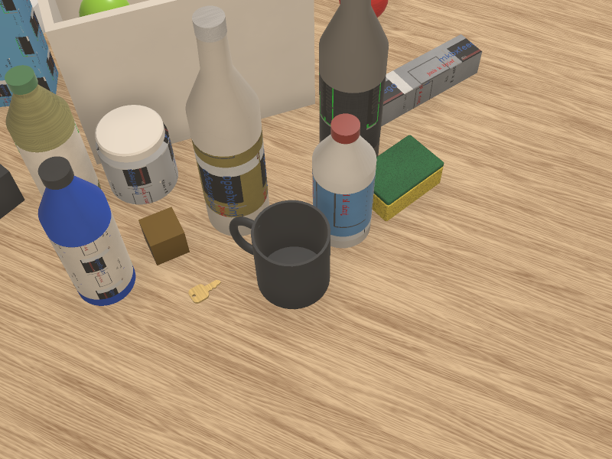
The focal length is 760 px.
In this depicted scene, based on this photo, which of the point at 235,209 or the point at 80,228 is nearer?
the point at 80,228

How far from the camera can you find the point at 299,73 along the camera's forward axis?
0.973m

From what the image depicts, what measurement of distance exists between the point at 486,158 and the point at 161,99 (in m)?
0.418

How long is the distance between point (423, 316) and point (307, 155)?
0.876 ft

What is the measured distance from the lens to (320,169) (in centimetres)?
79.9

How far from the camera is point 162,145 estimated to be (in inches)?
34.90

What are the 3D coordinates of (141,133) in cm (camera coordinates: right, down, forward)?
(-19.1, -11.1, 87.6)

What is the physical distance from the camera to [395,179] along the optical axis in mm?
903

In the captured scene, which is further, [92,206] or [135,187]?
[135,187]

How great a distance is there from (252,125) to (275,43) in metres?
0.191

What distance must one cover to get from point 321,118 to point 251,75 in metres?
0.115

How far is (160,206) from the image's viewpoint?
93.6cm

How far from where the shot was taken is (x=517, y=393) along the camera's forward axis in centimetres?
79.2

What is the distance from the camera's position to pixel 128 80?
884 mm

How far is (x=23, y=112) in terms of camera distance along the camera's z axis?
0.799 metres

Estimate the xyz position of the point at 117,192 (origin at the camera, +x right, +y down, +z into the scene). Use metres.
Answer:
(-0.231, -0.045, 0.924)

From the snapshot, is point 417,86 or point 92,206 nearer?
point 92,206
